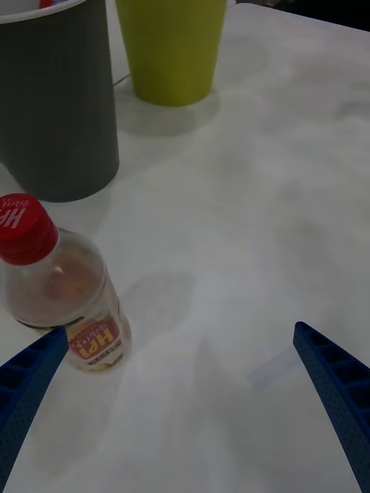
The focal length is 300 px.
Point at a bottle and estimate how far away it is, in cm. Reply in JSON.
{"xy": [45, 276], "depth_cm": 17.1}
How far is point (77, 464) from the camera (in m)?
0.265
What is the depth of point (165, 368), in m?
0.309
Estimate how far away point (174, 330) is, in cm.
33.2
